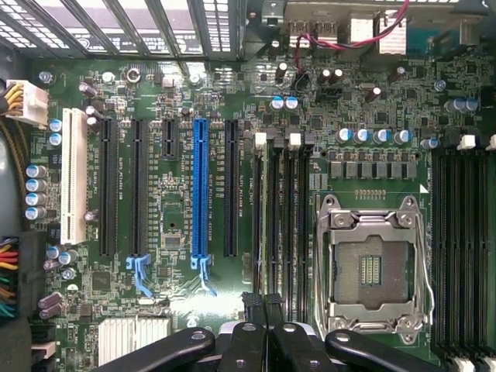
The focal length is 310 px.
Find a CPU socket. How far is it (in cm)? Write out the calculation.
Location: (373, 286)
Opposite edges: (372, 332), (375, 210)
Apparent size = sqrt((375 - 372)**2 + (332 - 210)**2) = 122 px
Real size ~ 8.3 cm
Depth = focal length * real size / apparent size = 310 * 8.3 / 122 = 21.1 cm
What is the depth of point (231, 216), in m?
0.206
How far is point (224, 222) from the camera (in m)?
0.207
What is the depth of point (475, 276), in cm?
21.0
